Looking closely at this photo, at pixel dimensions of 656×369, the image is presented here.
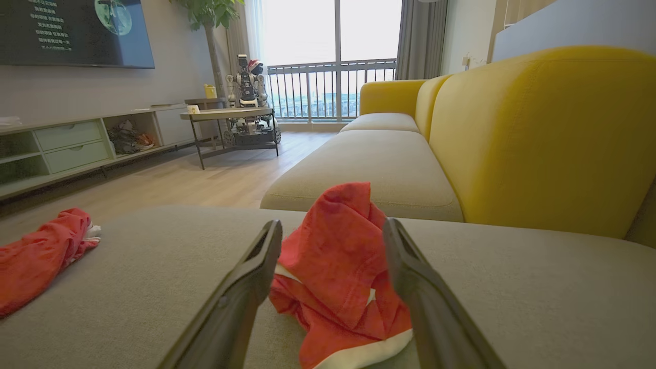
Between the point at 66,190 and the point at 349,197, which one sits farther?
the point at 66,190

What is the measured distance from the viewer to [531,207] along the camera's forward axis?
483 mm

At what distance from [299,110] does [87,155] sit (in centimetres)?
242.5

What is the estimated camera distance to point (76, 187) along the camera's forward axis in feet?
5.940

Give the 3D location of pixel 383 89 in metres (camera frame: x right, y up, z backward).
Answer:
(0.520, 0.871, -2.367)

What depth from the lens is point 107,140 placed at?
179.4 cm

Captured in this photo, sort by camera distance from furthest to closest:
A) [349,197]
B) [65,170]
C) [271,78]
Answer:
1. [271,78]
2. [65,170]
3. [349,197]

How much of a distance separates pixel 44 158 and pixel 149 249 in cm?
183.6

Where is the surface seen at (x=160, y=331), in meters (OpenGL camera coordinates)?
(-0.168, -0.149, -0.248)

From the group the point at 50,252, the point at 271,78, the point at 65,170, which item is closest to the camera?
the point at 50,252

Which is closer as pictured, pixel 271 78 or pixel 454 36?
pixel 454 36

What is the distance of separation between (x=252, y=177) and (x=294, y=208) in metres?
1.191

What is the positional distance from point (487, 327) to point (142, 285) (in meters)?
0.391

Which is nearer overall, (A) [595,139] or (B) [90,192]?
(A) [595,139]

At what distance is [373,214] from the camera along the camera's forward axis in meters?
0.233

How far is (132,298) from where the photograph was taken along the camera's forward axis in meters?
0.292

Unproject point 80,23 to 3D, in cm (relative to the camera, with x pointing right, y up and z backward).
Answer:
(-177.9, 114.6, -170.7)

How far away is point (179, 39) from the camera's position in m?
2.571

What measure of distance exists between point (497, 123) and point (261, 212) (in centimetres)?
50.5

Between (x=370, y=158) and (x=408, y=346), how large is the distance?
2.407 feet

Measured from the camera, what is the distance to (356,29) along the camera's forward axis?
307.2cm

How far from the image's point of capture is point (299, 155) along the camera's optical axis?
2.351 meters

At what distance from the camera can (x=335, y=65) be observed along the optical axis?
3256mm
